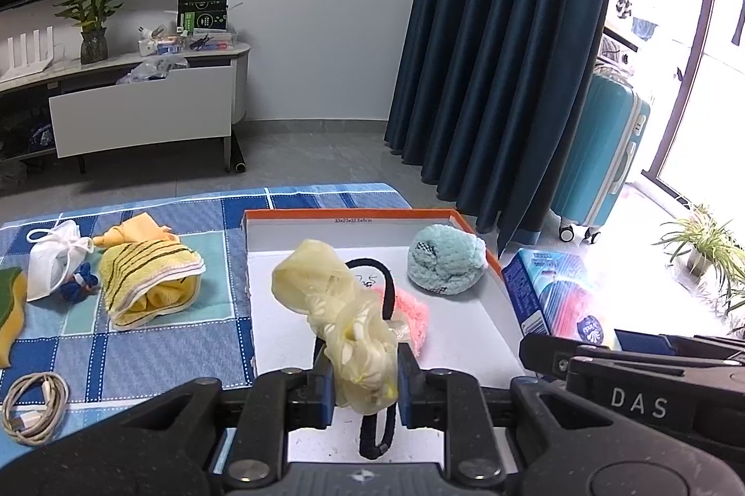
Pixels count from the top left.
1. Where would you grab the white drawstring pouch, its right or left side, to pull it out toward the nearest side edge of the image?
Left
2. Viewed in portrait after an anticlockwise quarter-turn, does the teal suitcase at [597, 168] lie toward the bottom or top?
Top
